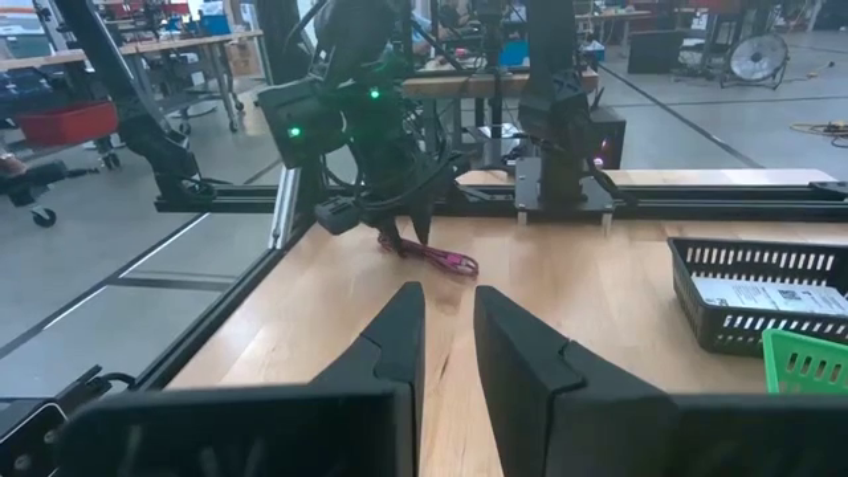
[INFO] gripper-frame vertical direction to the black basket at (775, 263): Down.
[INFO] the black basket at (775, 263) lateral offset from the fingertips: Right: 30.6 centimetres.
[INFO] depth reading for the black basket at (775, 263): 38.2 centimetres.
